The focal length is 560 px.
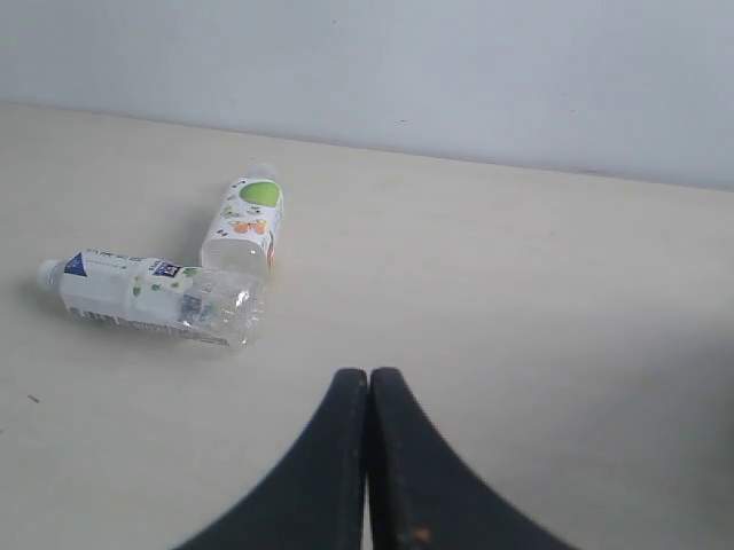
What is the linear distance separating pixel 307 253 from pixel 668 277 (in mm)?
375

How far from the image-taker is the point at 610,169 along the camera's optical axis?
74.7 cm

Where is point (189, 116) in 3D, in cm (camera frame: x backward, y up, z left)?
(-84.2, 20.3, 26.0)

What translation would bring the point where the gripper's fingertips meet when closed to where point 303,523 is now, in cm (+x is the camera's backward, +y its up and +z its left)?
(5.5, 0.3, 0.9)

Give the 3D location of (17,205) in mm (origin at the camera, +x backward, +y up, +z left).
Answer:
(-671, 56, 408)

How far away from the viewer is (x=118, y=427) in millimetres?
438

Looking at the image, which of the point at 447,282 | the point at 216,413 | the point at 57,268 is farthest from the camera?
the point at 447,282

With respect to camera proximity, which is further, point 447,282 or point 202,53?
point 202,53

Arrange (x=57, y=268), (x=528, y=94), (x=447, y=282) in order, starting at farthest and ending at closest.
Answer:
(x=528, y=94) > (x=447, y=282) > (x=57, y=268)

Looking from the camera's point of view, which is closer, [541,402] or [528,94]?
[541,402]

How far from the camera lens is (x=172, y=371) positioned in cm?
48.0

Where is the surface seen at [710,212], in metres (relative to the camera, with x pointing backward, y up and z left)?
(-0.684, 0.048, -0.414)

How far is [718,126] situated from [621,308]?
0.298 metres

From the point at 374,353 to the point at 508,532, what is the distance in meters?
0.439

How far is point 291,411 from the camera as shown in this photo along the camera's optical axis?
0.450 metres

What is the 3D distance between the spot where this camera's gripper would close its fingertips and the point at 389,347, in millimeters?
388

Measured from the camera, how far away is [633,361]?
0.498 metres

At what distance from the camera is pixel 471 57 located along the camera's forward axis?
2.269ft

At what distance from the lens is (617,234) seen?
646 mm

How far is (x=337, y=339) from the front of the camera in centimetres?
51.2

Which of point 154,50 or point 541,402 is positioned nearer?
point 541,402

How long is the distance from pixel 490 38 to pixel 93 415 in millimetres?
570

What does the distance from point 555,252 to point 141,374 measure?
1.415 feet

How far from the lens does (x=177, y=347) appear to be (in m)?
0.502

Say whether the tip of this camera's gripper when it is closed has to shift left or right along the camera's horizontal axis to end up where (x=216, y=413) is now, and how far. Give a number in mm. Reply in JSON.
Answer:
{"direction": "left", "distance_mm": 119}

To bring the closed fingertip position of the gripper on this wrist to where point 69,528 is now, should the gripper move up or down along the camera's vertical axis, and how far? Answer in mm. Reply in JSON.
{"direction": "down", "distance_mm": 150}

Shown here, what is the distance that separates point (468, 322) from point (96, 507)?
1.089 ft
